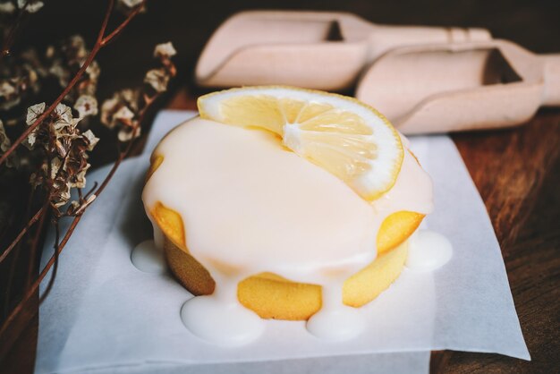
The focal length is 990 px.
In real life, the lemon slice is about 5.5 centimetres long.
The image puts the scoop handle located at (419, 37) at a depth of 38.1 centimetres.
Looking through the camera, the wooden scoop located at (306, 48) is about 35.1 centimetres away.
